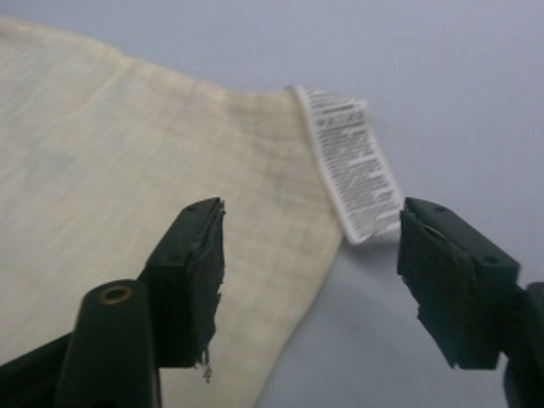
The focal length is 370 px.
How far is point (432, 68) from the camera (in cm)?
20.2
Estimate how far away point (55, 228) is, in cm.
15.7
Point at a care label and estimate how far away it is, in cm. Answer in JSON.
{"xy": [354, 165], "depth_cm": 17.0}
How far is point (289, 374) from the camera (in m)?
0.129
